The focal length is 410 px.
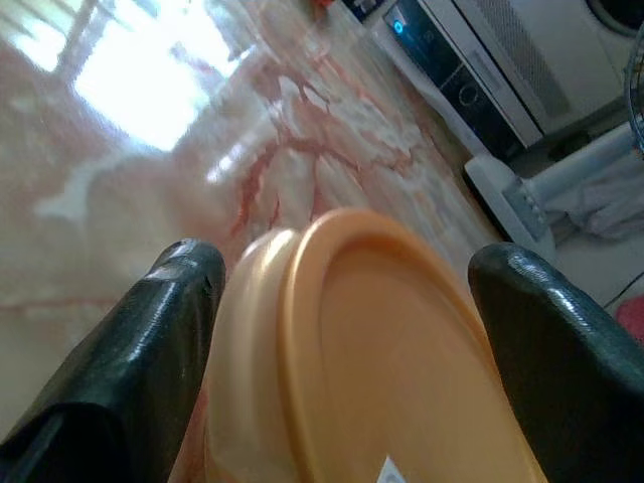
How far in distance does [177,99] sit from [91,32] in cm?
4.3

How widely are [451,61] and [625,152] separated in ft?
1.151

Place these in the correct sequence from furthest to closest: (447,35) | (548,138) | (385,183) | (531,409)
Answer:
1. (548,138)
2. (447,35)
3. (385,183)
4. (531,409)

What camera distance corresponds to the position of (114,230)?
5.32 inches

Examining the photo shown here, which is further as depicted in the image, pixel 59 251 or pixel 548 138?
pixel 548 138

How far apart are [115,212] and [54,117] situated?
41 millimetres

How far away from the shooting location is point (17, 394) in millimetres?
94

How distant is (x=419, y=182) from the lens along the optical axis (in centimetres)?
43.9

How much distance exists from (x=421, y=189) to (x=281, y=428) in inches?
14.62

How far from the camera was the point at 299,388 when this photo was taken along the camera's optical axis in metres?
0.087

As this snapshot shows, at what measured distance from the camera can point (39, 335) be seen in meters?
0.104

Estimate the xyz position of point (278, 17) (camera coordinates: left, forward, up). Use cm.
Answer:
(4.5, 38.4, 21.4)

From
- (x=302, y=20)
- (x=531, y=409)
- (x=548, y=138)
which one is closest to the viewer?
(x=531, y=409)

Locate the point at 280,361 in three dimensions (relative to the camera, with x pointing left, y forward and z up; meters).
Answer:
(0.010, 0.091, -0.026)

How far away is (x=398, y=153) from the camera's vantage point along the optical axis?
1.440 feet

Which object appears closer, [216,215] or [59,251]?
[59,251]

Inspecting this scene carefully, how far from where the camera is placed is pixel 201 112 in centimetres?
20.9

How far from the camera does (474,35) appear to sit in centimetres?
77.2

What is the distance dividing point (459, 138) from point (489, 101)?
13.2cm

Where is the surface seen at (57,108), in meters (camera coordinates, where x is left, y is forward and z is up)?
(0.095, 0.144, 0.048)

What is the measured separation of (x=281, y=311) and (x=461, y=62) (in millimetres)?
848

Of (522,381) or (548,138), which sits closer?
(522,381)

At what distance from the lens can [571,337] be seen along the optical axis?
0.220 feet
